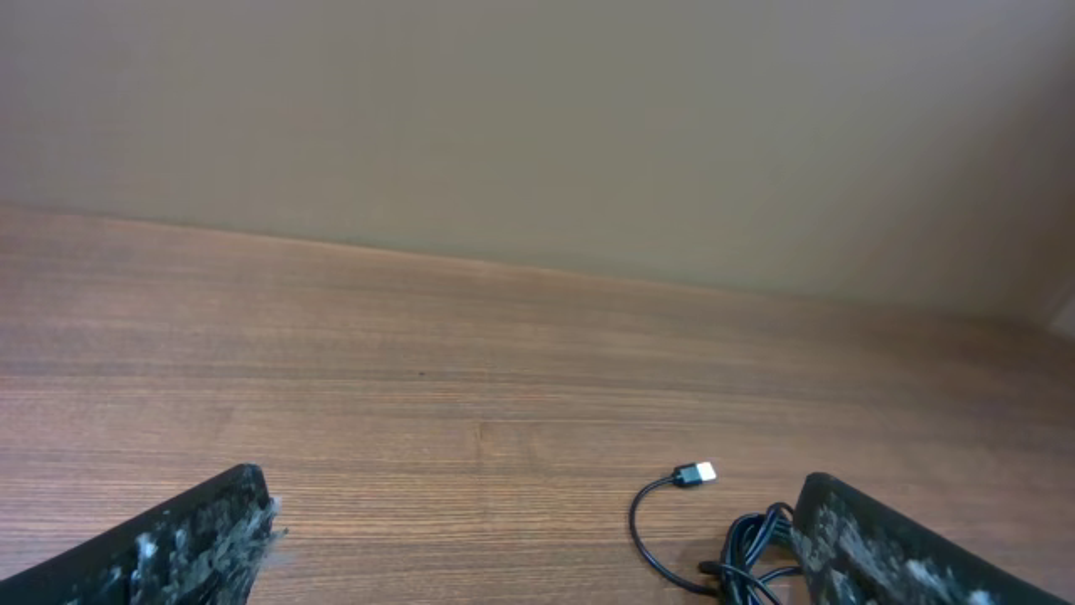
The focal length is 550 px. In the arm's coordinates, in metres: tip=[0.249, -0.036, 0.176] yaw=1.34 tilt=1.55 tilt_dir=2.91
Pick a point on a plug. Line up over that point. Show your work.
Plug: pixel (696, 473)
Spot straight below the gripper: below the picture
Error right in the picture ≈ 0.147 m
Error up in the picture ≈ 0.216 m
Picture right, in the arm's axes = (cos(yaw), sin(yaw)) = (cos(1.34), sin(1.34)) = (0.229, 0.973)
Picture up, in the arm's axes = (-sin(yaw), cos(yaw)) = (-0.973, 0.229)
Move = error right × picture right + error up × picture up = 0.147 × (0.229, 0.973) + 0.216 × (-0.973, 0.229) = (-0.177, 0.192) m
New position = tip + move = (0.249, -0.036) + (-0.177, 0.192) = (0.072, 0.156) m
Length of the move = √((-0.177)² + 0.192²) = 0.261 m
Lined up already (within 0.02 m)? 0.261 ≥ 0.02, so no
